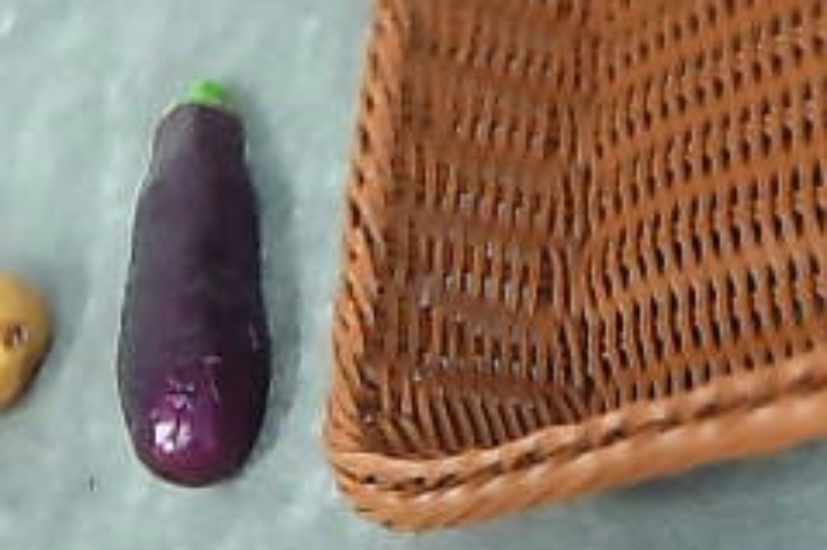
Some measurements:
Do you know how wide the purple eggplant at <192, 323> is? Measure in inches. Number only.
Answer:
1.6
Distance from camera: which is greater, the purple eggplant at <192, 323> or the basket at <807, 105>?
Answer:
purple eggplant
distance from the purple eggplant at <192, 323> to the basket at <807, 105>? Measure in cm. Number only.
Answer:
18.9
